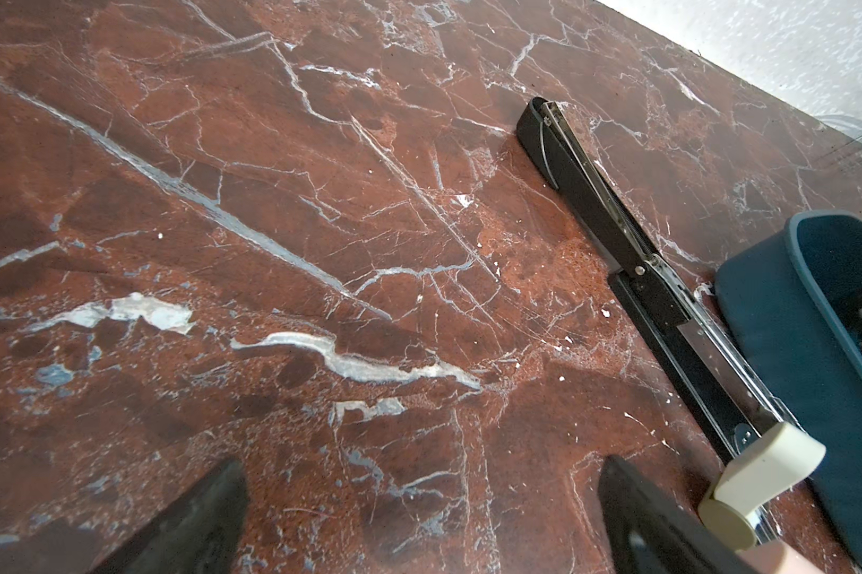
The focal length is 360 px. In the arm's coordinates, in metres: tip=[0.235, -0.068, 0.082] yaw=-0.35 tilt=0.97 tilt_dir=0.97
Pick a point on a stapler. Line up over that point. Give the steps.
Stapler: at (575, 189)
Spot straight below the gripper: (357, 474)
Offset right in the picture ≈ 0.148 m
Offset up in the picture ≈ 0.174 m
Picture right, in the arm's axes = (cos(yaw), sin(yaw)) = (cos(-0.35), sin(-0.35)) = (0.939, -0.343)
Picture up, in the arm's axes = (-sin(yaw), cos(yaw)) = (0.343, 0.939)
Move = offset right × picture right + offset up × picture up = 0.148 × (0.939, -0.343) + 0.174 × (0.343, 0.939) = (0.199, 0.113) m
Target = tip + move = (0.235, -0.068) + (0.199, 0.113) = (0.434, 0.045) m
Length of the move = √(0.199² + 0.113²) = 0.229 m
Lined up already (within 0.02 m)? 0.229 ≥ 0.02, so no
